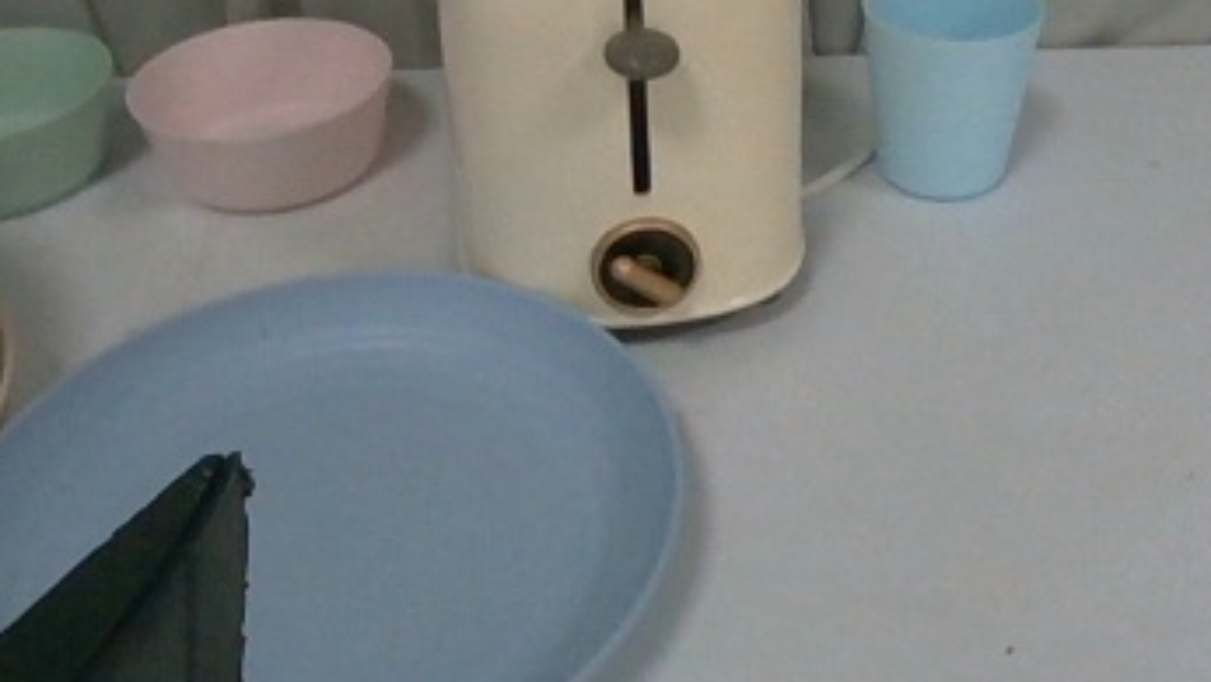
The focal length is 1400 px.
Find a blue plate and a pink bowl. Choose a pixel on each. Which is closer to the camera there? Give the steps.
Blue plate: pixel (463, 463), depth ≈ 47.4 cm
Pink bowl: pixel (239, 152), depth ≈ 59.7 cm
Comparison: 47.4 < 59.7
Closer: blue plate
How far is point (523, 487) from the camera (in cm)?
46.3
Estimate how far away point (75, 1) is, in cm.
69.7
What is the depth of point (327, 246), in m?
0.603
